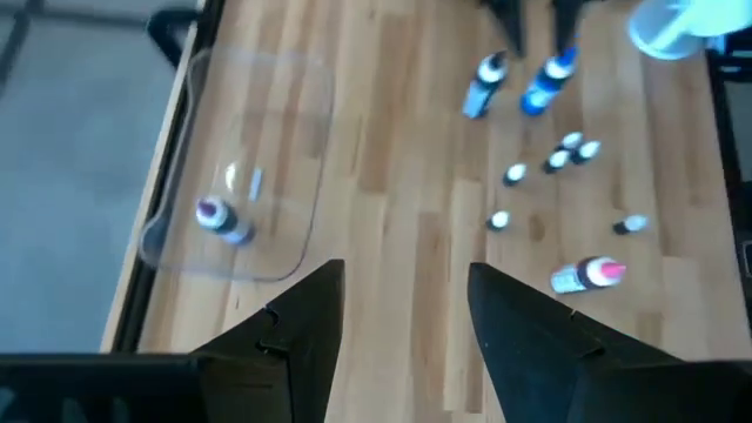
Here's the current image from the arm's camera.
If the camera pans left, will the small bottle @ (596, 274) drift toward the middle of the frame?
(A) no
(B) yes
A
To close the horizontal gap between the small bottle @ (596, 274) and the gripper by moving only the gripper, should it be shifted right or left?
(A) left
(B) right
B
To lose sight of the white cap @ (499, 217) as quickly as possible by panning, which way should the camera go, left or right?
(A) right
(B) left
B
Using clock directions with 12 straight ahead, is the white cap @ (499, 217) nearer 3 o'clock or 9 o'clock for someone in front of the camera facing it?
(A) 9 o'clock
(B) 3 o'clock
A
